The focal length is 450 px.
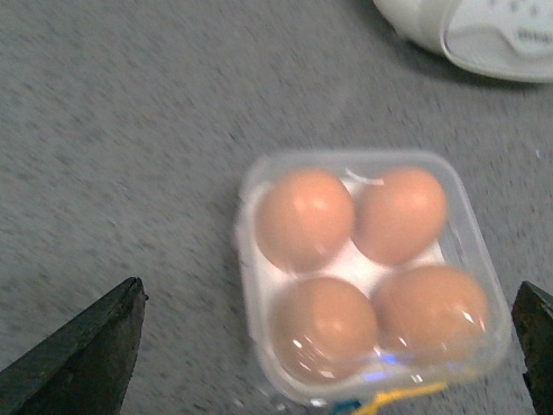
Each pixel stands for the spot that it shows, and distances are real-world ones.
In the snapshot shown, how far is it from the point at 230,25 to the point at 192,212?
5.61 inches

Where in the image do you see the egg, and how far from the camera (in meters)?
[305, 220], 0.173 meters

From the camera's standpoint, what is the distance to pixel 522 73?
0.31m

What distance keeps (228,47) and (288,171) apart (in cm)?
13.8

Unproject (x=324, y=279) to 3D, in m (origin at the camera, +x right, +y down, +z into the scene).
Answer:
(0.018, 0.027, 0.167)

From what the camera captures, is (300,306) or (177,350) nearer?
(300,306)

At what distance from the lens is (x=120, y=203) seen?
0.707 feet

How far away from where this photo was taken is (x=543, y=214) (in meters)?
0.29

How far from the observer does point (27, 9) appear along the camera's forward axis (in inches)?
10.12

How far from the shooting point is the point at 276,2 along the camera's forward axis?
1.046ft

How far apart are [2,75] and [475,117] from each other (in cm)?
29.5

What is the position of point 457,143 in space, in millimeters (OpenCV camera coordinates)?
(122, -43, 299)

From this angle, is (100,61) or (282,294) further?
(100,61)

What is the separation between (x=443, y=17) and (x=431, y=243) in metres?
0.15

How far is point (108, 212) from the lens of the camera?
212mm

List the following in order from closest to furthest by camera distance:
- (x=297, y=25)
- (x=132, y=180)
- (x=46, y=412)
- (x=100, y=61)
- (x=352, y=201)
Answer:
1. (x=46, y=412)
2. (x=352, y=201)
3. (x=132, y=180)
4. (x=100, y=61)
5. (x=297, y=25)

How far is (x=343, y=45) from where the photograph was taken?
31.5 centimetres

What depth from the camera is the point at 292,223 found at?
6.85 inches
